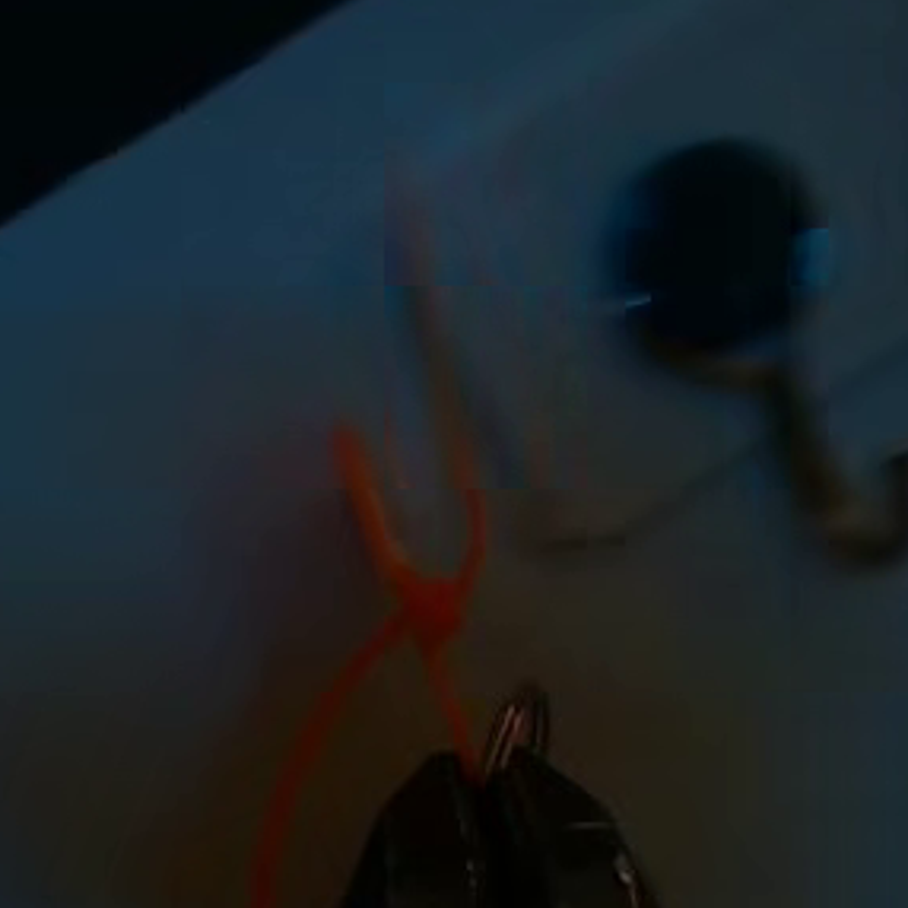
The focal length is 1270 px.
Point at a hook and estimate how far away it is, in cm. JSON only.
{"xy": [719, 252], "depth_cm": 12.0}
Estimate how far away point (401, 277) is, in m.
0.118
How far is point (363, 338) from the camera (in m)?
0.119
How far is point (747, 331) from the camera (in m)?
0.122
